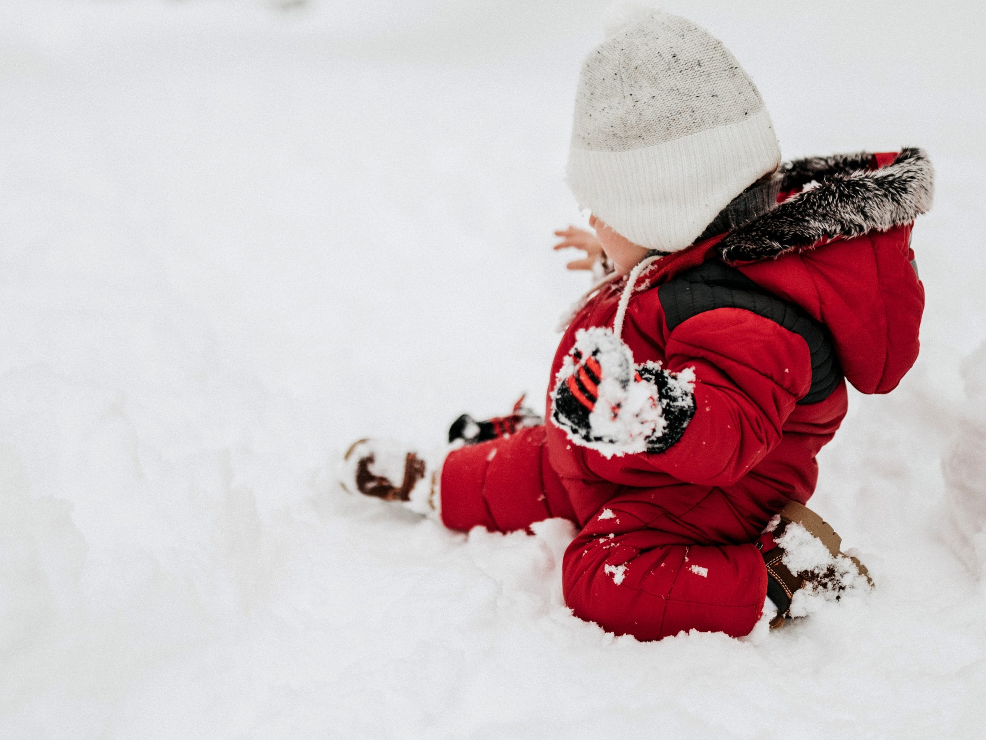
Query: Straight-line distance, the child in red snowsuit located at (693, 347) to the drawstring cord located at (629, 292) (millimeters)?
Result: About 89 millimeters.
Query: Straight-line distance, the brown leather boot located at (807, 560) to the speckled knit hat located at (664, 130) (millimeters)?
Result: About 390 millimeters.
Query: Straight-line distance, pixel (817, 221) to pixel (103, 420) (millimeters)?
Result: About 659 millimeters.
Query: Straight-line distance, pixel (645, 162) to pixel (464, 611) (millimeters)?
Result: About 408 millimeters.
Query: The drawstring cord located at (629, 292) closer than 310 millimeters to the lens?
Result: No.
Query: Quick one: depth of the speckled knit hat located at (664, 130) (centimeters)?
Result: About 72.2 centimeters.
